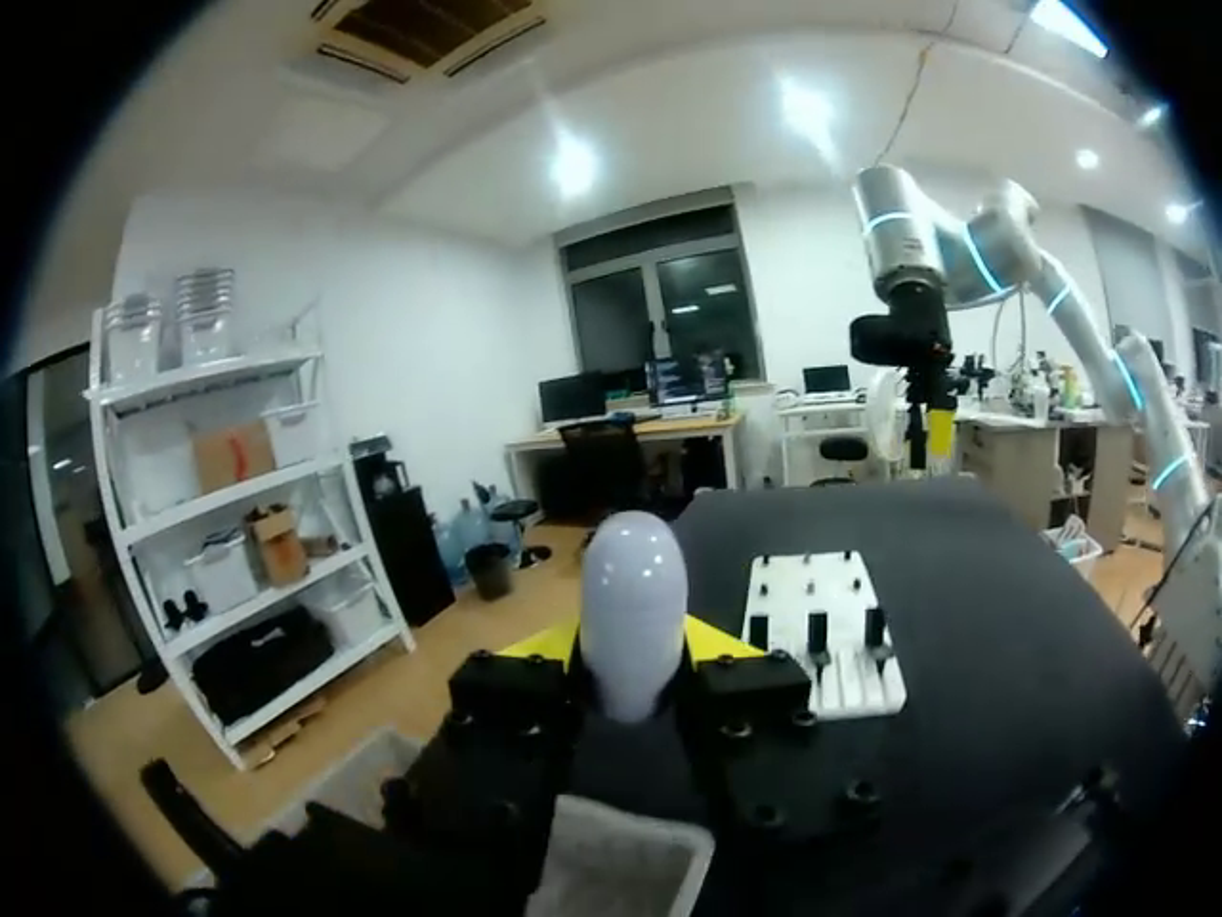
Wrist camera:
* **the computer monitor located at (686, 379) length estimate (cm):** 55
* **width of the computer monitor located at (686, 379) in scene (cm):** 33
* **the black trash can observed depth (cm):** 201
